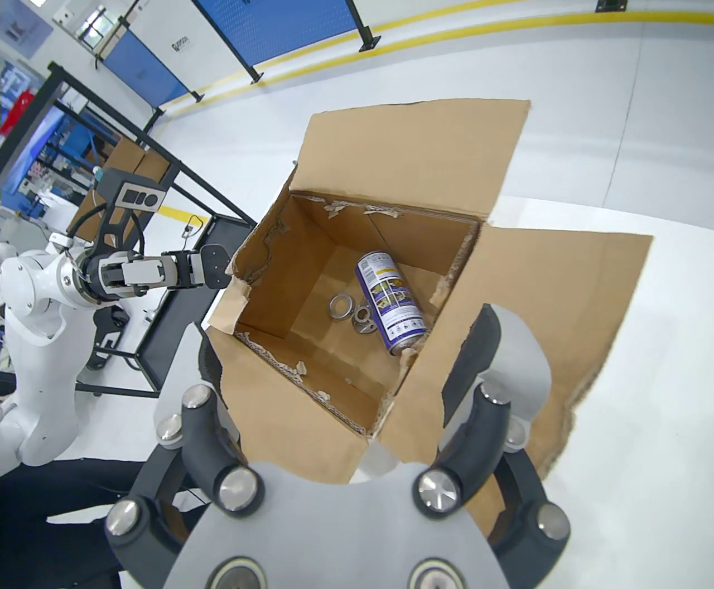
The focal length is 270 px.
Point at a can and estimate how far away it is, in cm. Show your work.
Pixel: (397, 318)
Edge pixels: (371, 309), (410, 292)
Span in the image = √((410 - 371)² + (309 - 292)²) = 43 px
Actual span ≈ 6.1 cm
Depth = focal length × actual span / span in the image = 270 × 6.1 / 43 = 38.3 cm
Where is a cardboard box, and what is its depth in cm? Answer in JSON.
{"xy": [408, 180], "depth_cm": 30.9}
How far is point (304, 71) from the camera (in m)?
2.330
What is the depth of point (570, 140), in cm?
101.7
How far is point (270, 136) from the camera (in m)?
2.148
